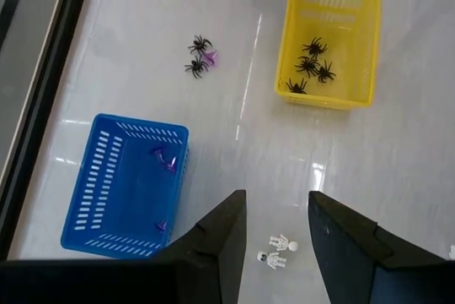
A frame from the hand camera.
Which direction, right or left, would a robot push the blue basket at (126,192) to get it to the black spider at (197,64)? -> Right.
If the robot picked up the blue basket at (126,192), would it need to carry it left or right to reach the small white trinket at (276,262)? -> Right.
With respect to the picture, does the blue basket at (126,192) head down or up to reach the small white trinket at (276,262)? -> Down.
